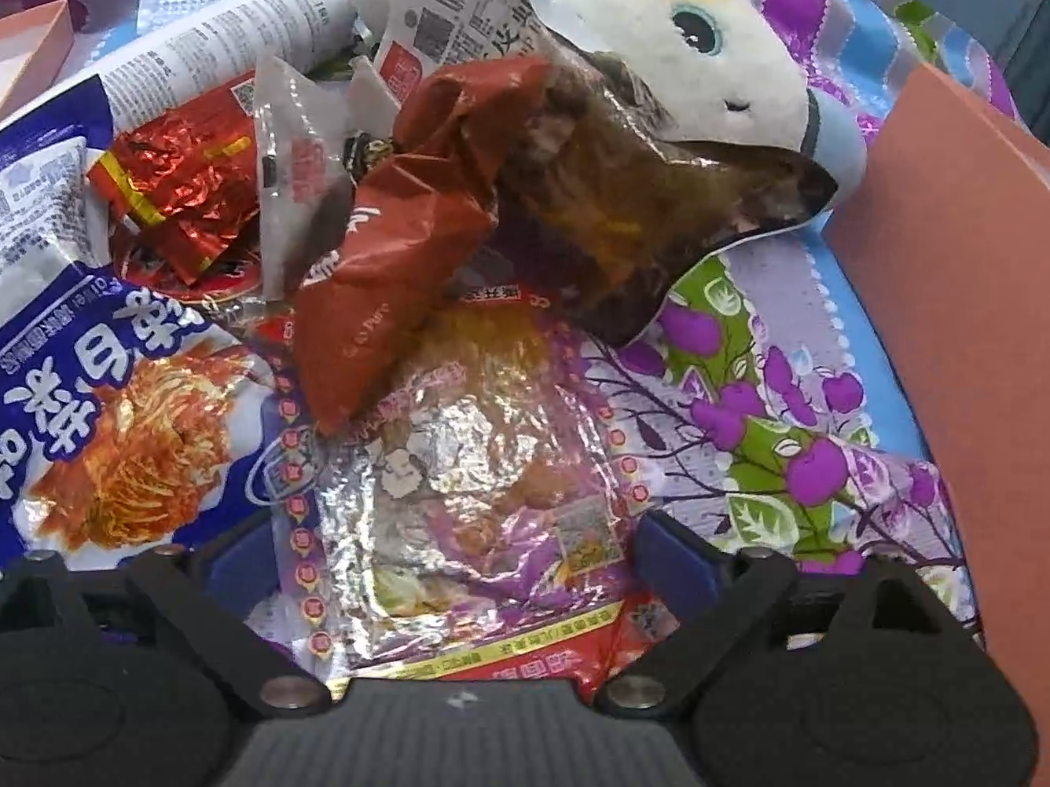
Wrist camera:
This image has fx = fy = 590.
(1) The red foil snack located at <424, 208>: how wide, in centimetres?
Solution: Approximately 3.6 centimetres
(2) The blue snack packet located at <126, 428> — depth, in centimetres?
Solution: Approximately 14.3 centimetres
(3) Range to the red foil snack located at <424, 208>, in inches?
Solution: Approximately 6.1 inches
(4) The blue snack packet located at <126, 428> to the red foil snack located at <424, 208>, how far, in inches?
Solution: Approximately 4.0 inches
